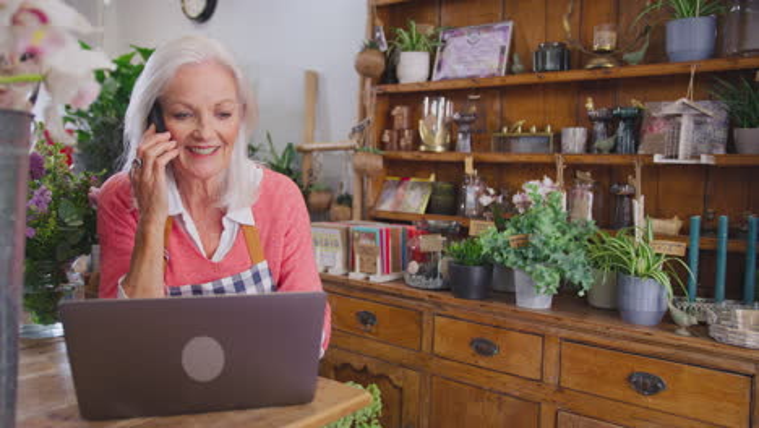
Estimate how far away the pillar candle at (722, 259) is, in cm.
194.5
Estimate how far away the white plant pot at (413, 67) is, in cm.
275.8
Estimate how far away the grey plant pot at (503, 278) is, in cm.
235.4
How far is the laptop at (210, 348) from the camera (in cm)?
88.9
